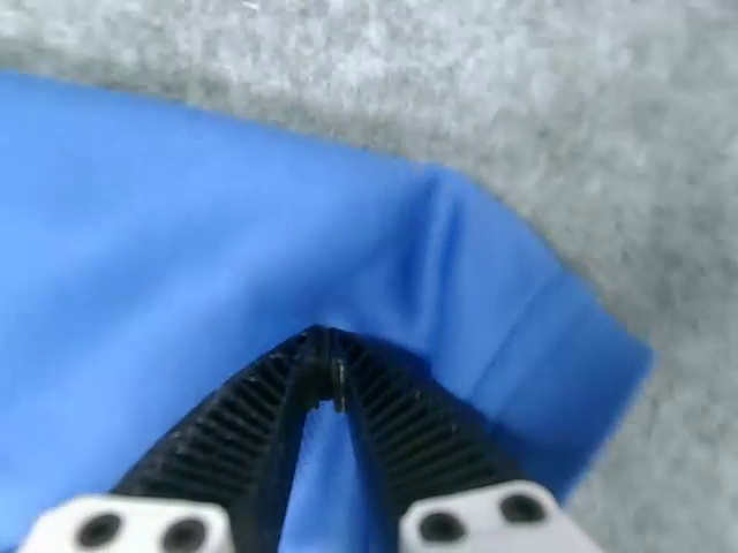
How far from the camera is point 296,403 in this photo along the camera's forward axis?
0.369 ft

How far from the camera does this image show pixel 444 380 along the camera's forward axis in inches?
5.13

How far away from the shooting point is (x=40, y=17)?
0.108 m

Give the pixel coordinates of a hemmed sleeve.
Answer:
[554,347]

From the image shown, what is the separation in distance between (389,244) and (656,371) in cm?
7.8

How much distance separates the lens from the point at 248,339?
129 millimetres

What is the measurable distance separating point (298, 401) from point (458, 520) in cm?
4.8

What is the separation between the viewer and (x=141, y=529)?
72 millimetres

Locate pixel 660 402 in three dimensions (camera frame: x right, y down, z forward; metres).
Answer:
(0.079, 0.035, 0.140)

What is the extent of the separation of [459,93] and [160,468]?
9.1 cm

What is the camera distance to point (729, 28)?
10.1 centimetres

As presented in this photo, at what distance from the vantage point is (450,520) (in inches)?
2.96

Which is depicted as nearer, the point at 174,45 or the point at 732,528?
the point at 174,45

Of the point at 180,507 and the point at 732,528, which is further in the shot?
the point at 732,528

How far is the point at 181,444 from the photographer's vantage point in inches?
3.63

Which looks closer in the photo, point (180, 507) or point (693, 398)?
point (180, 507)

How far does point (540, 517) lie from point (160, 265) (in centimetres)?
9.4

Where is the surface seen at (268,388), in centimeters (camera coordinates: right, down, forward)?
(-1.9, 2.4, 10.7)
